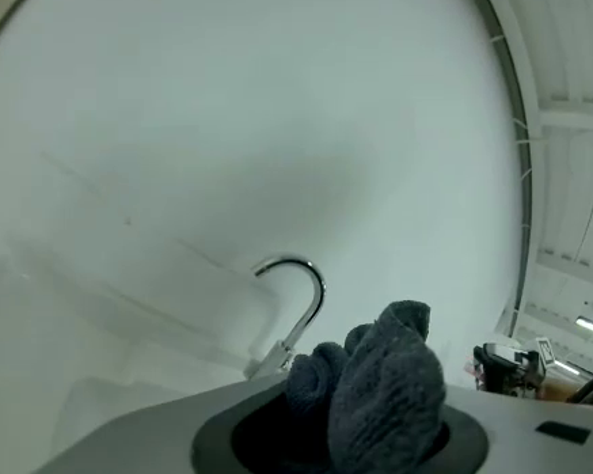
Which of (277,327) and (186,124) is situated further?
(277,327)

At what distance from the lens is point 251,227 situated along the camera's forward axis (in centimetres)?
37.7

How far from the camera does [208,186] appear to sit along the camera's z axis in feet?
1.116

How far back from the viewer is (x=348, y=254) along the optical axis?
0.465 meters

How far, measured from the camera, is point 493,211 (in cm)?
81.0

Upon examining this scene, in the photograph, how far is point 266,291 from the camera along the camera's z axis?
405 mm

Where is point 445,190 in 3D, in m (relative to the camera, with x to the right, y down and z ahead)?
(0.499, -0.178, 0.589)

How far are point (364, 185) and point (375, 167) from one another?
54mm

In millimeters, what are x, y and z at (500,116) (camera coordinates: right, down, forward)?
(1081, -752, 748)

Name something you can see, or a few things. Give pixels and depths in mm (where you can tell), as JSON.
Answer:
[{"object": "faucet", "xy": [320, 287], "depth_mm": 361}, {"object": "cloth", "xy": [376, 395]}]

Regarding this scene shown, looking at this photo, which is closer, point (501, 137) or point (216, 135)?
point (216, 135)

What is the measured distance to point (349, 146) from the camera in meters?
0.422

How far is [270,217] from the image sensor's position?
387 mm

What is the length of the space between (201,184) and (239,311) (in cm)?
24.2

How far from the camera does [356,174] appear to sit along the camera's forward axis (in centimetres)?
43.9

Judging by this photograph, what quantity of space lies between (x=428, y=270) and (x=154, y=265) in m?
0.760

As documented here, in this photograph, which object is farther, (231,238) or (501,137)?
(501,137)

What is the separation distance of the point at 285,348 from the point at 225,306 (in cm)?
14.0
